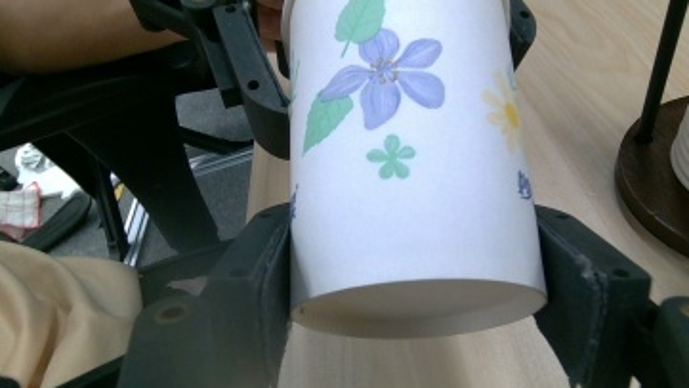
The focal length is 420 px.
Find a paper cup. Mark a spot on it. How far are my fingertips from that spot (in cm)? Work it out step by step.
Where the fingertips would meet: at (405, 239), depth ≈ 11.2 cm
Paper cup: at (417, 266), depth ≈ 6.6 cm
Forward = object depth - fingertip depth = 6.6 - 11.2 = -4.6 cm
Right of the fingertips ≈ -0.2 cm
Down from the fingertips ≈ 0.1 cm
Total distance = √(forward² + right² + down²) = √((-4.6)² + (-0.2)² + 0.1²) = 4.6 cm
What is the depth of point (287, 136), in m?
0.109
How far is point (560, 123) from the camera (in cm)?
24.3
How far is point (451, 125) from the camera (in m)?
0.072
